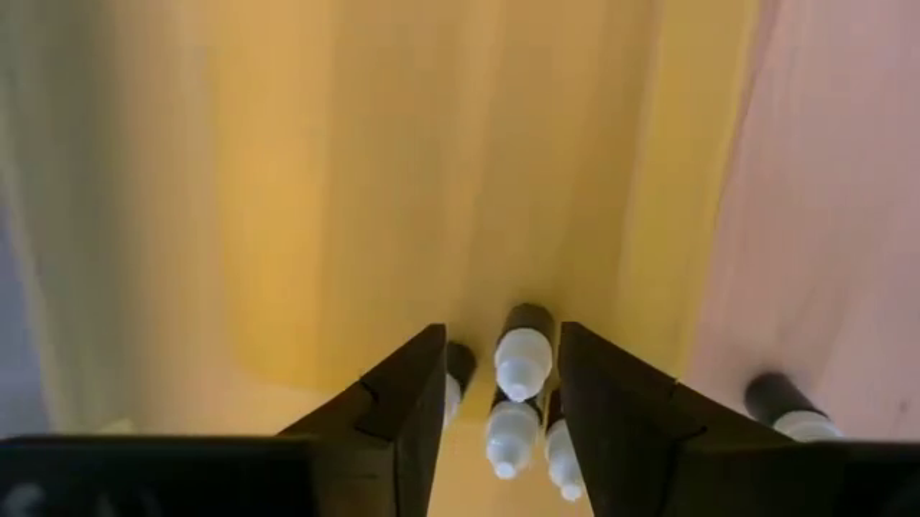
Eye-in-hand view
The small bottle at x=525, y=345 sits 141mm from the camera.
The horizontal offset in the image from the tool tip to the small bottle at x=525, y=345 is 8mm right.
